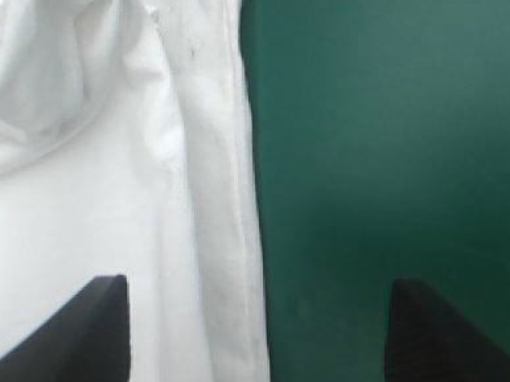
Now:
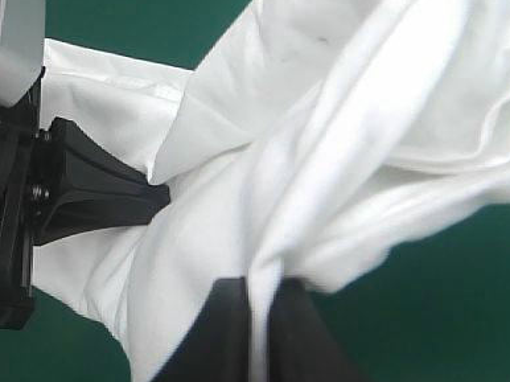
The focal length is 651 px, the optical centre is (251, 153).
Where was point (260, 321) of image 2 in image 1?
moved
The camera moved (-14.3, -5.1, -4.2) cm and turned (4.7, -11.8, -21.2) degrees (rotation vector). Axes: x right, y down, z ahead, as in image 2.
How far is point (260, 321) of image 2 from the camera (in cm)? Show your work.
Same point in image 1: it moved, so can't triangulate
Estimated depth: about 10.4 cm
